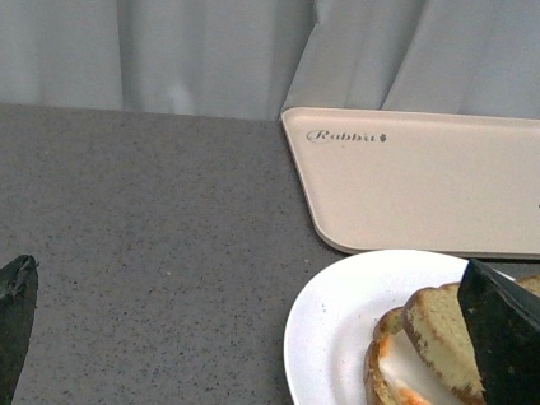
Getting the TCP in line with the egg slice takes 11.9 cm to the right and 18.2 cm down.
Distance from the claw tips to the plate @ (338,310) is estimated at 28.9 cm.
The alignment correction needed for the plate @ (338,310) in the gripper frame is 9.2 cm to the right and 19.7 cm down.
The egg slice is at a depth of 28.2 cm.
